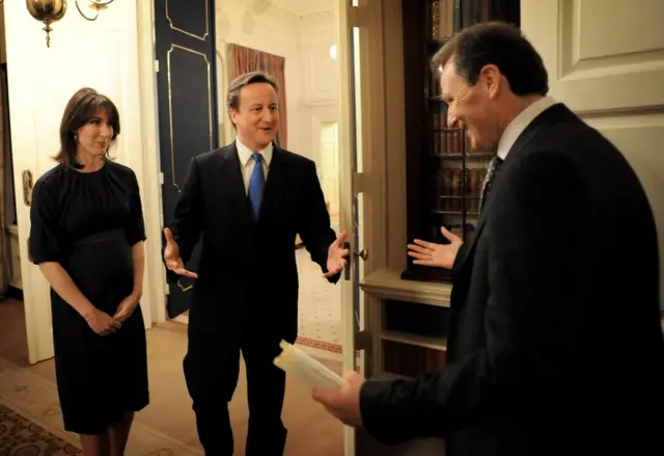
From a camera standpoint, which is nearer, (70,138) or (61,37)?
(70,138)

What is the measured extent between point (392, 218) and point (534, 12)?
3.49 feet

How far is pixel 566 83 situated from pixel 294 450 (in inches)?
74.2

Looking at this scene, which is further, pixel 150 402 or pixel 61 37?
pixel 61 37

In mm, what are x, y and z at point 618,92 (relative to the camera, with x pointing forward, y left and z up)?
(1590, -834, 392)

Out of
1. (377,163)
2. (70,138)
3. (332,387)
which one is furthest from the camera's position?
(377,163)

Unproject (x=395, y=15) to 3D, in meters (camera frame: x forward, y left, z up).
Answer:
(2.45, -0.29, 0.95)

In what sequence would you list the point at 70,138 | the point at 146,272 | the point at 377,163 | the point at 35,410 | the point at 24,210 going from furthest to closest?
the point at 146,272 → the point at 24,210 → the point at 35,410 → the point at 377,163 → the point at 70,138

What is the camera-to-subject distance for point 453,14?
8.04 feet

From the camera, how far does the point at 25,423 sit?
274 cm

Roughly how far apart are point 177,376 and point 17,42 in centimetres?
227

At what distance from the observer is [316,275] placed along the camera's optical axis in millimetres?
6258

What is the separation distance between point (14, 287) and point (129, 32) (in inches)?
113

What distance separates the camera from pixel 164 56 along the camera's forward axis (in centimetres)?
422

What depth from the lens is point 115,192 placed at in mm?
2027

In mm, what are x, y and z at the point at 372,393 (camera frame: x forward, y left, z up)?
(878, -66, -265)

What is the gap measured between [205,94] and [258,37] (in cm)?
270

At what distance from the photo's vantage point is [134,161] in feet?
13.3

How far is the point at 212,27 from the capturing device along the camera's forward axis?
4.80m

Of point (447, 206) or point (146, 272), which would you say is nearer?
point (447, 206)

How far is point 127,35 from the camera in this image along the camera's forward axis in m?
3.99

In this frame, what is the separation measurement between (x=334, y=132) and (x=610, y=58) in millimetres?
6641

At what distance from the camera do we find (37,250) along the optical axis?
190 centimetres
